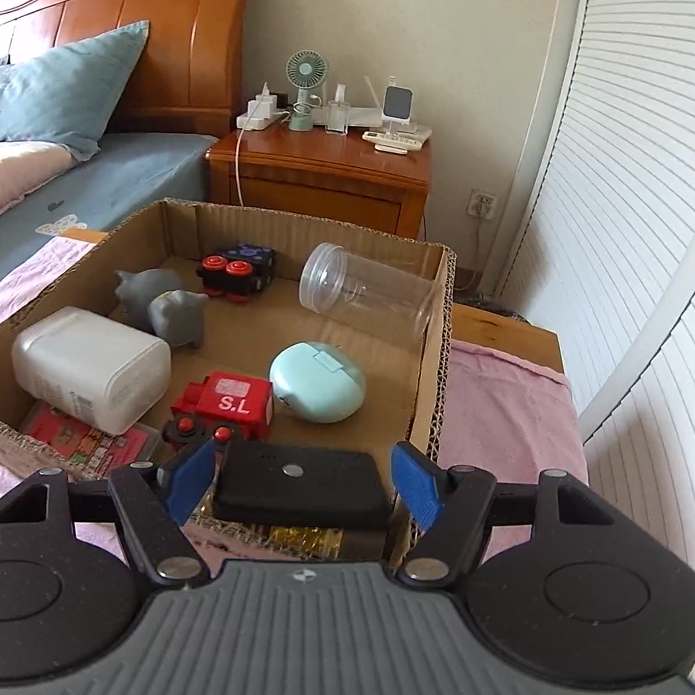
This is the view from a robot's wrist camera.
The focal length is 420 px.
Prompt: If a hook dragged the white bottle at <94, 368> horizontally until it lined up with the picture's centre, would it move left or right?
Response: right

Prompt: If the centre marker had to be moved to sit on the pink cloth at <510, 419>, should the marker go left or right?
Response: right

Prompt: To hold on to the part of the pink cloth at <510, 419> with a single half-width crop, which side should I cut away, left or right?
Response: left

